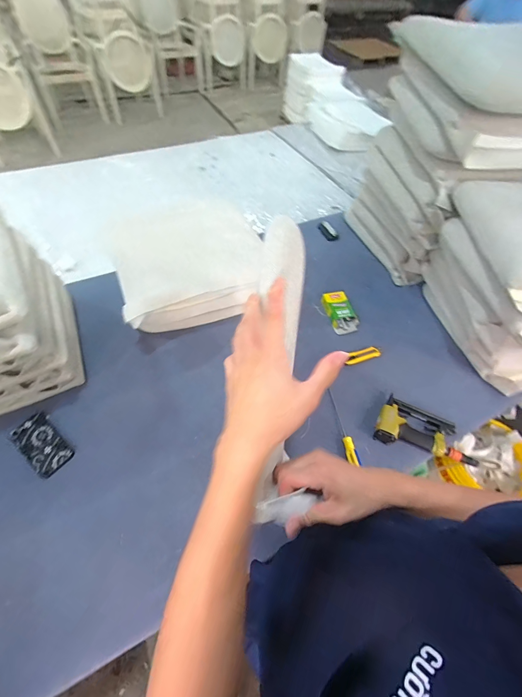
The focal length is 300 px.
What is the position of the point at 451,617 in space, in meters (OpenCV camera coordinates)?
(0.105, 0.148, 0.168)

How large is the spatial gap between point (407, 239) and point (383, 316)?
0.921 ft

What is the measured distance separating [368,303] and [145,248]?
728 millimetres

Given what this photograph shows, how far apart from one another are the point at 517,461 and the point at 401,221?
41.99 inches

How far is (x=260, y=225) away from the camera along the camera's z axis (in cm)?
151.3

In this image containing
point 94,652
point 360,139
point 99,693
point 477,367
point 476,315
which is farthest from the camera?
point 360,139

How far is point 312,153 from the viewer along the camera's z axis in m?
2.111

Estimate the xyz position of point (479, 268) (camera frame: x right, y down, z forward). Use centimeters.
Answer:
(58.0, -21.1, 80.7)

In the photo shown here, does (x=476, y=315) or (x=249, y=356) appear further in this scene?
(x=476, y=315)

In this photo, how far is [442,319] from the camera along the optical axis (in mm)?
1011

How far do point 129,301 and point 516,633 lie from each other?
84.0cm

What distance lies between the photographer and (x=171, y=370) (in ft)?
2.901

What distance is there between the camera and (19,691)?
0.511 m

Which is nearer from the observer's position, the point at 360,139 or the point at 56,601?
the point at 56,601

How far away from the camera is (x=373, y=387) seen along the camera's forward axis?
89.6 centimetres

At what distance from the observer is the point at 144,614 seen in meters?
0.580

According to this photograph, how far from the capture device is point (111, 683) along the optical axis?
3.474 feet

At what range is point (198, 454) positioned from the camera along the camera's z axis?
778mm

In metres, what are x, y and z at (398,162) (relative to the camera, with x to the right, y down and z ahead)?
(0.456, -0.616, 1.004)

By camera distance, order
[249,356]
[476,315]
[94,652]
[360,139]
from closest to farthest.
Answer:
[249,356] → [94,652] → [476,315] → [360,139]

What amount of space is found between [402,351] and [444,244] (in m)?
0.357

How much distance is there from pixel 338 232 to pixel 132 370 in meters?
0.956

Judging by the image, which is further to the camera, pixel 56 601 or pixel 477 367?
pixel 477 367
